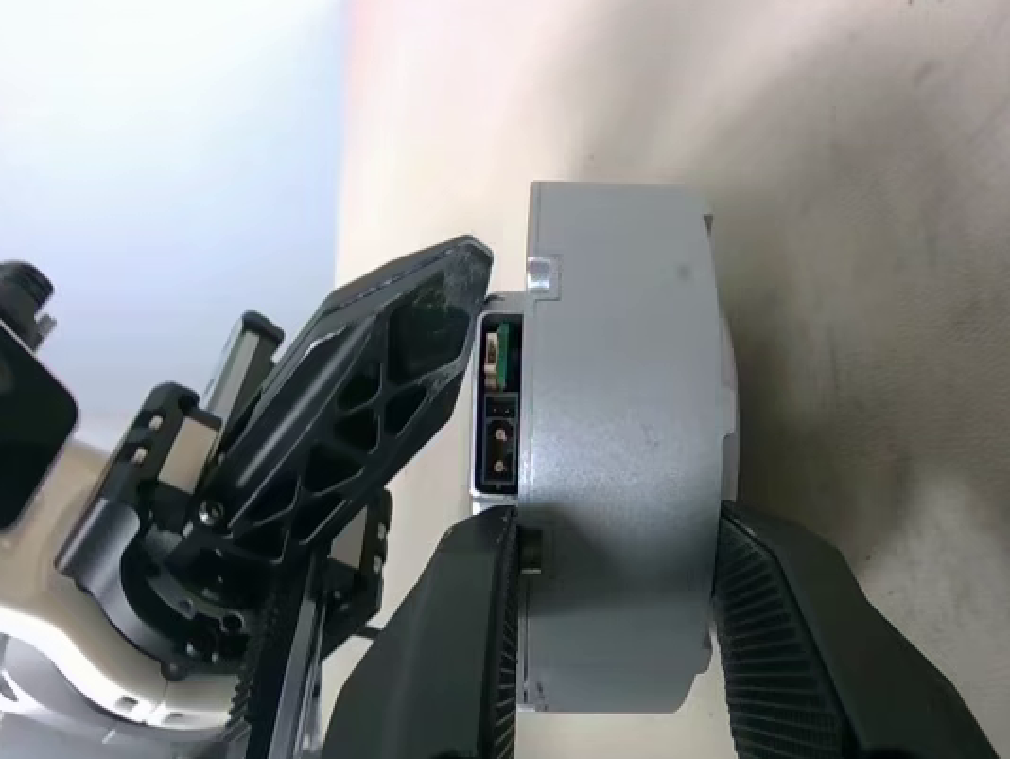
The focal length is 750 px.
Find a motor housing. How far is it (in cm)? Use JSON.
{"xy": [617, 441], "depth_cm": 8.8}
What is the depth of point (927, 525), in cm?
10.4
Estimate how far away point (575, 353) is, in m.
0.092
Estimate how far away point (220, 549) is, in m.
0.144
